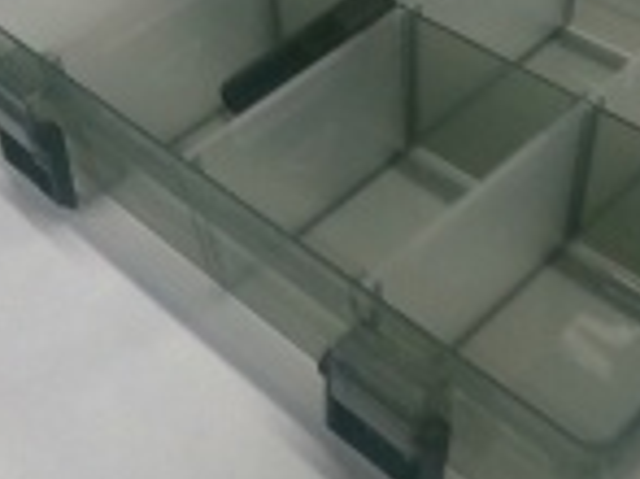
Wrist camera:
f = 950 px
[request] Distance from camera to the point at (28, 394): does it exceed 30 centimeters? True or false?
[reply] False
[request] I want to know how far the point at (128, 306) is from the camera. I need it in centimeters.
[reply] 21.6 centimeters
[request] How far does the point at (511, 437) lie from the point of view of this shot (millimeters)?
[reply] 150 millimeters
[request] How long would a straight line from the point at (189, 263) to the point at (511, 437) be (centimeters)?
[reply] 9.9 centimeters
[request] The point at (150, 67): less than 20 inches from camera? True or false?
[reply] True
